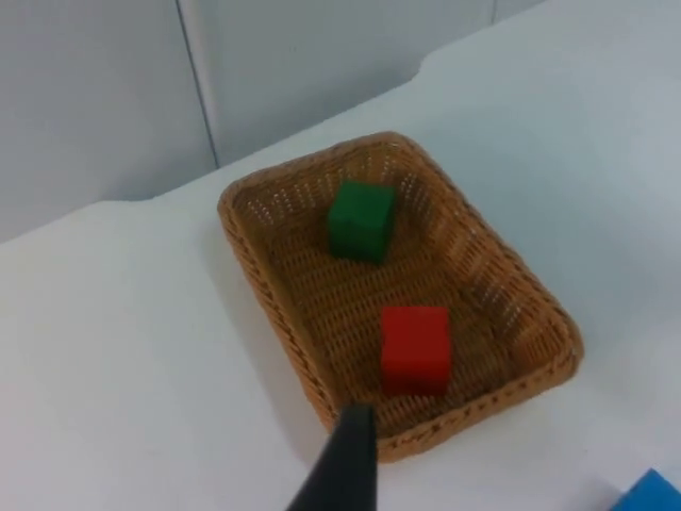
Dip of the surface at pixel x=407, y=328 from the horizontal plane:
1 degree
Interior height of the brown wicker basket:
5.7 cm
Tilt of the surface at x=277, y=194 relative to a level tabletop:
73 degrees
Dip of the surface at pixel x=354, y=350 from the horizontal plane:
1 degree
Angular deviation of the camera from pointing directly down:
40 degrees
